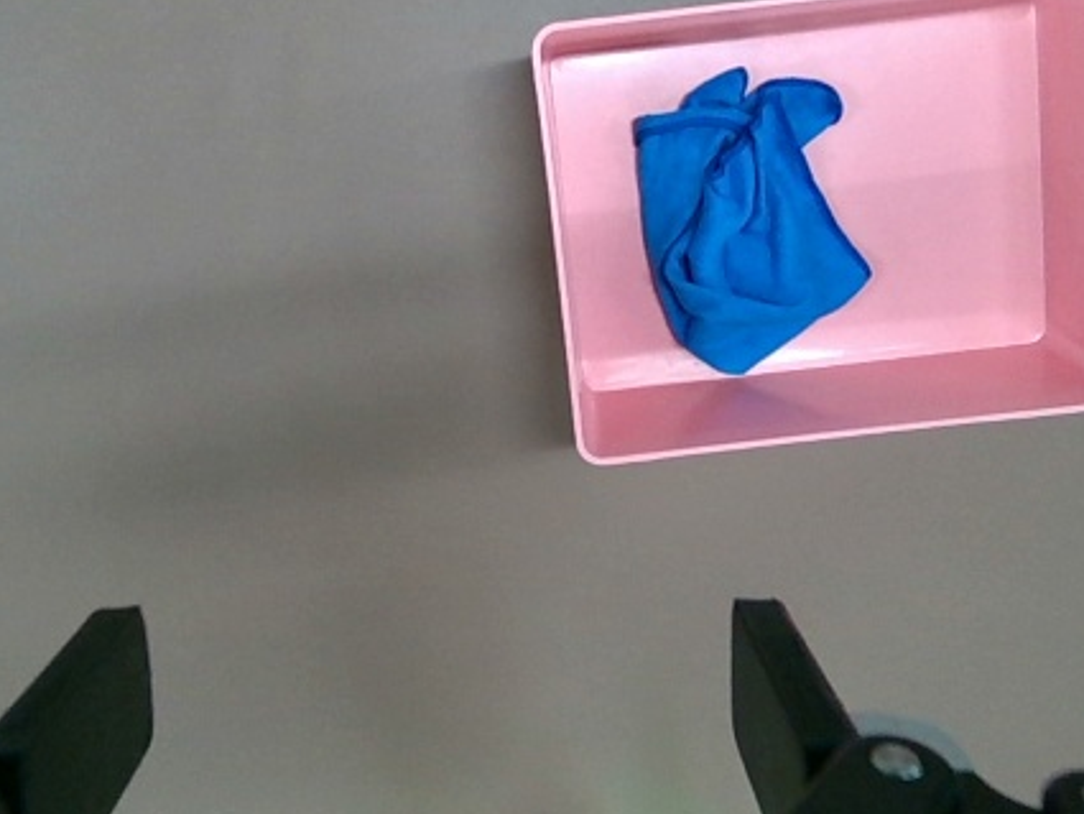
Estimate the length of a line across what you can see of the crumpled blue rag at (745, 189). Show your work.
True size ~ 17.4 cm
Edge pixels: (725, 72), (773, 351)
Apparent size = sqrt((773 - 725)**2 + (351 - 72)**2) = 283 px
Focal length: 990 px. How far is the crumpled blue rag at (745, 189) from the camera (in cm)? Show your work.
Depth = focal length * true size / apparent size = 990 * 17.4 / 283 = 60.9 cm
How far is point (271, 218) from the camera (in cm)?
62.9
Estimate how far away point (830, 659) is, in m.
0.674
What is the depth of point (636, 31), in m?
0.561
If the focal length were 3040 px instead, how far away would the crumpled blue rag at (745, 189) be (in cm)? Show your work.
Depth = focal length * true size / apparent size = 3040 * 17.4 / 283 = 186.9 cm
